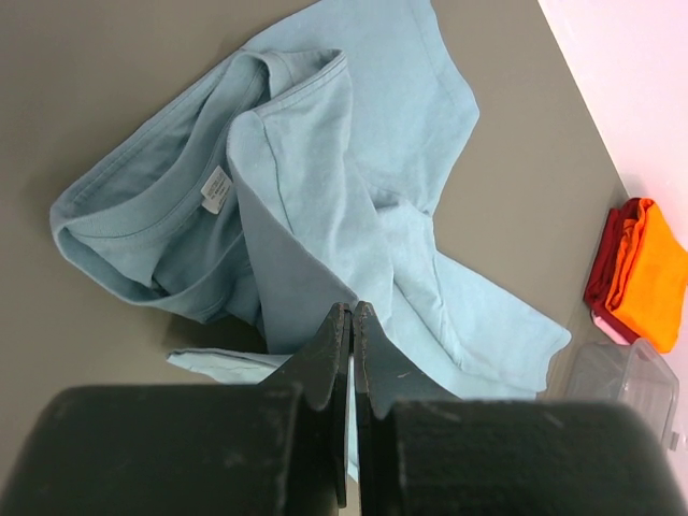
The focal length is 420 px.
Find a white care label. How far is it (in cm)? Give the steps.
Location: (216, 188)
Opposite edges: (206, 208), (224, 172)
Span in pixels = sqrt((224 - 206)^2 + (208 - 172)^2) = 40 px
Actual span: about 2.6 cm
Depth = focal length * actual span / span in pixels = 420 * 2.6 / 40 = 27.3 cm
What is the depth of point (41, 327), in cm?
23.7
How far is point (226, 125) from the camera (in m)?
0.275
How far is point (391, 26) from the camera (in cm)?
36.8
